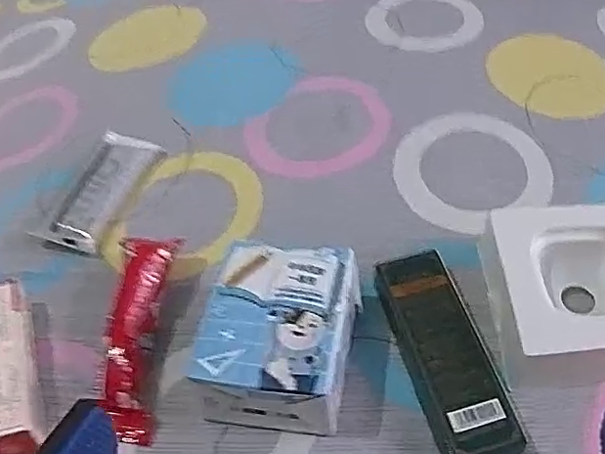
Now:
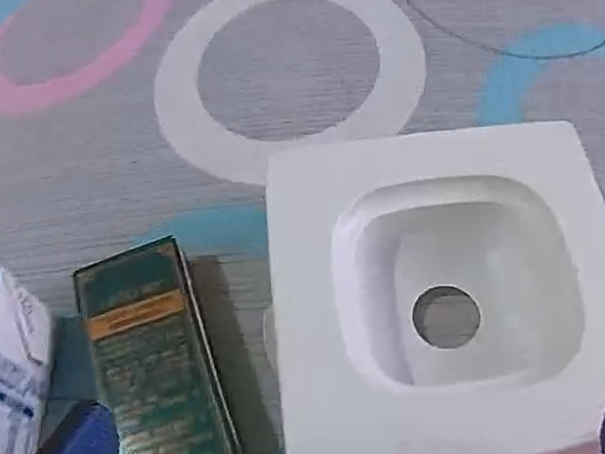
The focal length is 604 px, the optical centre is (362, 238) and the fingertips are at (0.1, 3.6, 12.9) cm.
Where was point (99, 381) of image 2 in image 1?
[401, 317]
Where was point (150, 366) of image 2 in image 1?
[433, 310]
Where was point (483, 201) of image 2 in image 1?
[598, 240]
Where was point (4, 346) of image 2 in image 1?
[353, 291]
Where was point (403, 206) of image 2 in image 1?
[560, 239]
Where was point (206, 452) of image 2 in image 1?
[470, 352]
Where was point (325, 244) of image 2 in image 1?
[527, 252]
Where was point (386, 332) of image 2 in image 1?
[550, 304]
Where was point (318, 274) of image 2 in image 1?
[526, 266]
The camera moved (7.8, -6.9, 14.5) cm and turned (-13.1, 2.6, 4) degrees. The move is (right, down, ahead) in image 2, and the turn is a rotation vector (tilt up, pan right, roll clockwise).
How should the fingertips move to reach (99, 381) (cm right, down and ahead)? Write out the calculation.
Same point in image 1: (401, 317)
Lens distortion: too large to triangulate
Depth: about 15.2 cm
Right of the camera: about -7.3 cm
Down from the camera: about 3.9 cm
From the fingertips = (right, down, depth) - fingertips = (-7.3, 3.9, 15.2) - (0.1, 3.6, 12.9) = (-7.4, 0.3, 2.3) cm
Between the fingers? no
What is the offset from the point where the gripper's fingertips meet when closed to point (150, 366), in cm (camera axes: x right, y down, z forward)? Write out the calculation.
Same point in image 1: (433, 310)
Lens distortion: noticeable, but triangulation still works here
With the camera's turn undone = (433, 310) rotated by (13.1, -2.6, -4) degrees = (405, 167)
Parallax in x = 405 - 150 = 255 px
Pixels from centre = 405 - 362 = 43 px
Depth = (focal length * move right - pixels from centre * move ahead) / parallax = (604 * 7.8 - 43 * 14.5) / 255 = (4711.2 - 623.5) / 255 = 4087.7 / 255 = 16.0 cm
Right of the camera: about -6.0 cm
Down from the camera: about 3.6 cm
From the fingertips = (right, down, depth) - fingertips = (-6.0, 3.6, 16.0) - (0.1, 3.6, 12.9) = (-6.1, 0.0, 3.1) cm
Between the fingers? no
